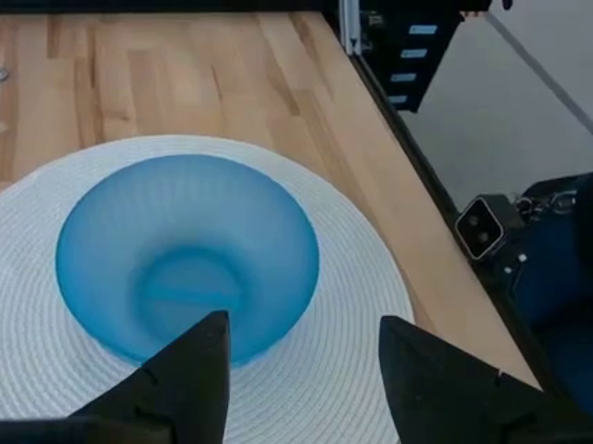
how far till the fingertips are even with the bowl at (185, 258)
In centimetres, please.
Approximately 25.6 centimetres.

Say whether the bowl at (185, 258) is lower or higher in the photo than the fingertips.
In the photo, the bowl at (185, 258) appears higher than the fingertips.

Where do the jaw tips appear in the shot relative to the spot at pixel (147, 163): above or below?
In the shot, the jaw tips are below the spot at pixel (147, 163).

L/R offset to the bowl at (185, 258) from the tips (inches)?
It comes to 3.2 inches to the left.

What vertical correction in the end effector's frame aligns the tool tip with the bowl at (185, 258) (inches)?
The gripper should go 2.9 inches down.

